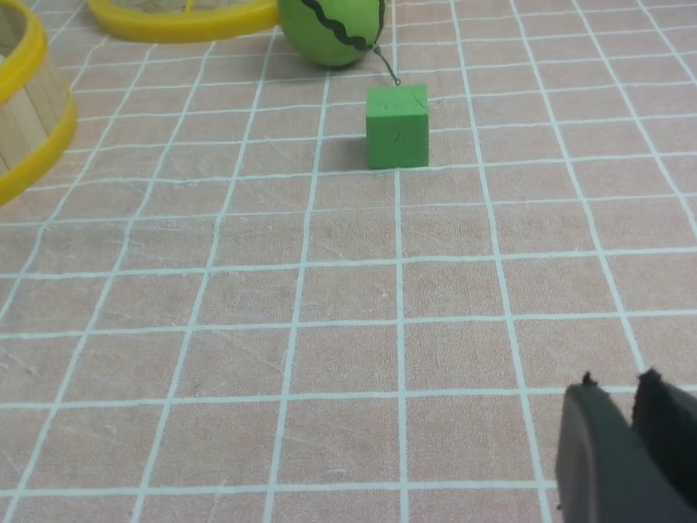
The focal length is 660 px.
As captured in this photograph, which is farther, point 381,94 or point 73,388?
point 381,94

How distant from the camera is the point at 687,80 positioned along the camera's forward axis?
0.44m

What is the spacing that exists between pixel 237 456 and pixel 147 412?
0.05 m

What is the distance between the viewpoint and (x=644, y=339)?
285 millimetres

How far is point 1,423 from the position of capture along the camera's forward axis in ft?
0.93

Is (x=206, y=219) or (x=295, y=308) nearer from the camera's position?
(x=295, y=308)

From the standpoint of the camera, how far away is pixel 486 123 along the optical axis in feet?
1.39

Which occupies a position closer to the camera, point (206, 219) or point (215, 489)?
point (215, 489)

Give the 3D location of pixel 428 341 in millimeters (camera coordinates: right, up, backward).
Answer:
(36, -36, -296)

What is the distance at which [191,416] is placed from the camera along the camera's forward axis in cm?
27.8

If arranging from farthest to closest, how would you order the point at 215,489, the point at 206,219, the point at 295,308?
the point at 206,219 → the point at 295,308 → the point at 215,489

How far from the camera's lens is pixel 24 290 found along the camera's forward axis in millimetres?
346

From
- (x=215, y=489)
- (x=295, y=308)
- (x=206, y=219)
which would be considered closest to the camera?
(x=215, y=489)

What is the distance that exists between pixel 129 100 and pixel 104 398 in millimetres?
274

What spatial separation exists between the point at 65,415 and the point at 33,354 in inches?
1.77

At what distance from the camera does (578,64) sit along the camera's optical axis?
0.47m

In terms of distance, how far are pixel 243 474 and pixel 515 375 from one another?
11.9 cm

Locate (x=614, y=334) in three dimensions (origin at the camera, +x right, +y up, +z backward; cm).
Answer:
(11.7, -3.2, -28.9)

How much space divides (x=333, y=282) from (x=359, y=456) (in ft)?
0.32

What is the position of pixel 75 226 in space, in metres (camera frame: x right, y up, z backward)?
(-0.157, 0.020, -0.382)

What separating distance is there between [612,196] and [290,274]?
0.591 feet

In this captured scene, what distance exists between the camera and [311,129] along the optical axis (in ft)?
1.44

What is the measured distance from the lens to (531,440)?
0.26 meters
